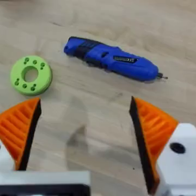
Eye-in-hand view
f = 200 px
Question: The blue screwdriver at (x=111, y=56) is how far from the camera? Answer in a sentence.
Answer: The depth is 41.1 cm.

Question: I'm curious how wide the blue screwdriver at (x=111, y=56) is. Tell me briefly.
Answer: Probably around 4.9 cm.

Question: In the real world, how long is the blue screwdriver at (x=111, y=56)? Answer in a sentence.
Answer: My estimate is 21.8 cm.

